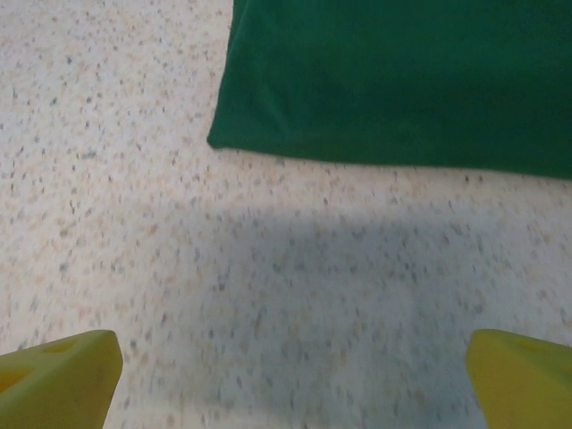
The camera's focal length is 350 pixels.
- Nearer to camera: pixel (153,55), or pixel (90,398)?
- Pixel (90,398)
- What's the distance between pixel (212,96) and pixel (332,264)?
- 11.7 centimeters
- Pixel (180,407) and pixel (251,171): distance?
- 10.9 centimeters
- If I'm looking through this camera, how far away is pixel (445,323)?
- 14.7 centimeters
